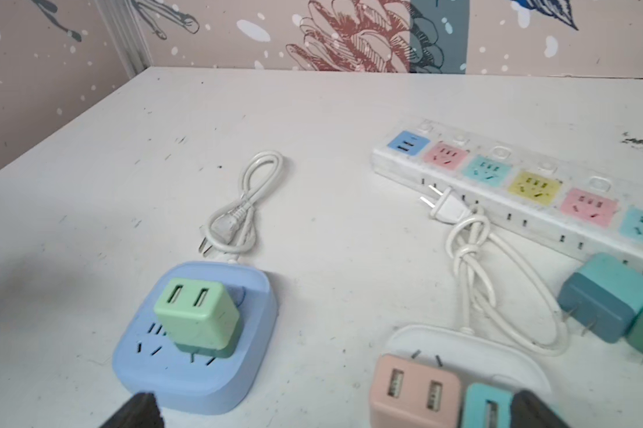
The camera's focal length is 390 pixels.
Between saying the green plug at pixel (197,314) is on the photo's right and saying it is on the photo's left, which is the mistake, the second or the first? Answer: The first
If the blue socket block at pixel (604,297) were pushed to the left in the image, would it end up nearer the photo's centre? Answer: Yes
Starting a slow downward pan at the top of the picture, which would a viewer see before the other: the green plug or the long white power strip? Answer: The long white power strip
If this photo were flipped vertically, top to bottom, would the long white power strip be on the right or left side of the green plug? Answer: Right
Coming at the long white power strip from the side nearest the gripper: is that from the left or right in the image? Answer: Left
